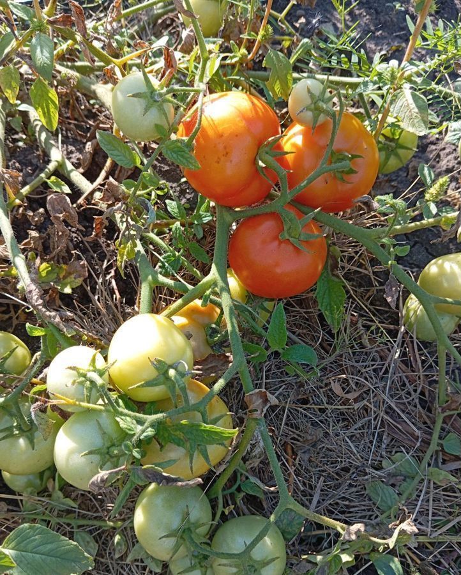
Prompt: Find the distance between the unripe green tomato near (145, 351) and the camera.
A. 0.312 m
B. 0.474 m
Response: B. 0.474 m

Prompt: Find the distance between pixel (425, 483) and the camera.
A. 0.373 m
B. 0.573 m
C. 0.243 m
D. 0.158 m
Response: B. 0.573 m

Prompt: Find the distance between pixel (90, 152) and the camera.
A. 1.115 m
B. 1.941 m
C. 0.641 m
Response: C. 0.641 m

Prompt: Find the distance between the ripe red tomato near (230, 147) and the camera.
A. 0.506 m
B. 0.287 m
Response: A. 0.506 m

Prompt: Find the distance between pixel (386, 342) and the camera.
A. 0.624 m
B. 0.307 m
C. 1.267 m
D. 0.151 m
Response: A. 0.624 m

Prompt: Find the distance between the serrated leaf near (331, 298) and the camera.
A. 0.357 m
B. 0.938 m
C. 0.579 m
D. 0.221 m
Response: C. 0.579 m

